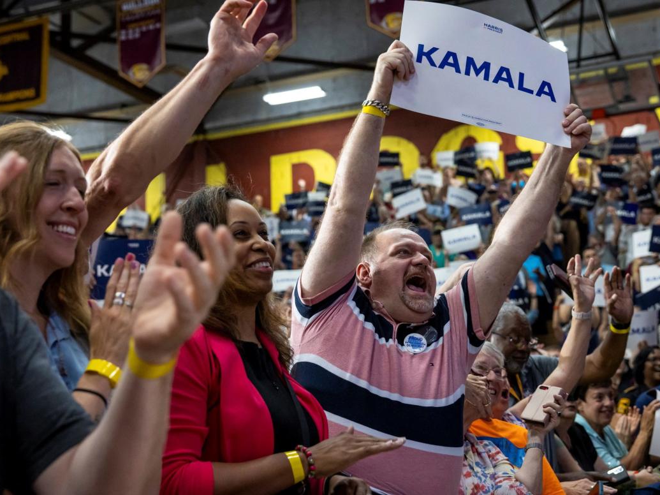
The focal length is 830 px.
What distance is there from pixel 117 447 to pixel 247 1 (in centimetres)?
148

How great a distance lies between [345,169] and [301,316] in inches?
17.3

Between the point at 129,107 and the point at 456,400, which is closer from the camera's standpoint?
the point at 456,400

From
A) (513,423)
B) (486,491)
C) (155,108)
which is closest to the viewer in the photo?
(155,108)

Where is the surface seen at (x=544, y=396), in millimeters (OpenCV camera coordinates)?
(717, 497, 2784)

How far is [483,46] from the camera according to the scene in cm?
273

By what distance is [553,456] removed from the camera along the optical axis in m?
3.66

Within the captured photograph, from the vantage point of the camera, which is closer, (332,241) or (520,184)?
(332,241)

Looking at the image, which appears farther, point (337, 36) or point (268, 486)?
point (337, 36)

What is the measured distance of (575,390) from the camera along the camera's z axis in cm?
464

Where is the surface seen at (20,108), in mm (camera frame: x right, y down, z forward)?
(-3747, -1677, 10017)

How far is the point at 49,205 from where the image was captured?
165 centimetres

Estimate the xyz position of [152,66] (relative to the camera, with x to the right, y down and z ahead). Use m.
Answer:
(-2.19, -2.24, 10.24)

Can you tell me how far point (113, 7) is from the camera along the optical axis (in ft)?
50.8

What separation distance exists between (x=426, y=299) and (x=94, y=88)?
1622 centimetres

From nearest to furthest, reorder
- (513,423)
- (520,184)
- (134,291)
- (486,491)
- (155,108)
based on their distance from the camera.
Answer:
(134,291) → (155,108) → (486,491) → (513,423) → (520,184)

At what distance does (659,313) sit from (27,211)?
5698 mm

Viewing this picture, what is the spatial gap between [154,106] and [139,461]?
1.12 m

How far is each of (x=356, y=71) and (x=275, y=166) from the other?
259cm

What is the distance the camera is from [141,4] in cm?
1049

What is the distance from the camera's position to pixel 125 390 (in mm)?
1105

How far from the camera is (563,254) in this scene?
31.1ft

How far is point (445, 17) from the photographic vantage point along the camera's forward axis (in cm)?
267
